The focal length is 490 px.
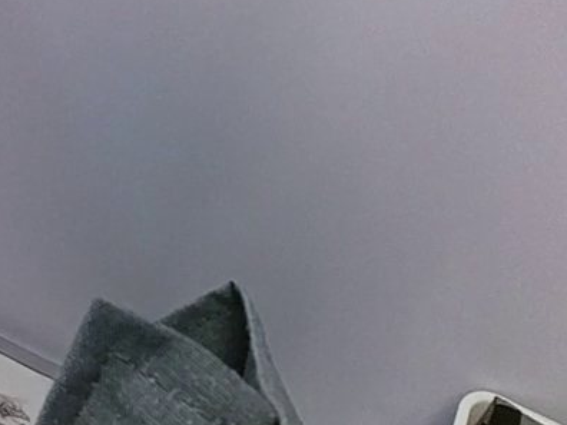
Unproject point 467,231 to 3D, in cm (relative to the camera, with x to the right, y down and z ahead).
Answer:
(15.0, 1.4, 38.4)

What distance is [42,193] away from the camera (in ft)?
1.47

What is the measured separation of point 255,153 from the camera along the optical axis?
395 millimetres

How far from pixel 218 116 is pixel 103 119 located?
106mm

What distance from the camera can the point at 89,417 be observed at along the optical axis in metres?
0.07

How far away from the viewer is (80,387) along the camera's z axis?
7.0 centimetres

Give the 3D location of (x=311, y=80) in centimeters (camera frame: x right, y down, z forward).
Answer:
(2.3, -10.0, 36.7)

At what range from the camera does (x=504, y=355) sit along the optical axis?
1.366 feet

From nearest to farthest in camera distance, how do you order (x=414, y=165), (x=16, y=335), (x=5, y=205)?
(x=414, y=165) → (x=5, y=205) → (x=16, y=335)

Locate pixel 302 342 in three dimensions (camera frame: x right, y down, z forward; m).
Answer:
(0.019, 0.121, 0.449)

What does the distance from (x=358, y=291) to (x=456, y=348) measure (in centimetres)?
10.9

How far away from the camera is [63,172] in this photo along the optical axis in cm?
43.4

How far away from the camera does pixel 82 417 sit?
0.228 ft

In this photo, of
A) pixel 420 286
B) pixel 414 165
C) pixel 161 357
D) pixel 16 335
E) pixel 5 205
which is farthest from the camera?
pixel 16 335

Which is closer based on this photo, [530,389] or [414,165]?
[414,165]

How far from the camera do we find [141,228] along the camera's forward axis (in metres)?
0.44

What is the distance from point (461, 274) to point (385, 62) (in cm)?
18.3

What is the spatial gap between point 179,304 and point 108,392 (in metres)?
0.40

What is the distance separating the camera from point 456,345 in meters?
0.42

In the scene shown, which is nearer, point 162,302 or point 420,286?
point 420,286

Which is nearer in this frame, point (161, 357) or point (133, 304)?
point (161, 357)

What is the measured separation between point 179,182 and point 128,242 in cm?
8.5

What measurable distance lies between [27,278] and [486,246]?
46.2 centimetres
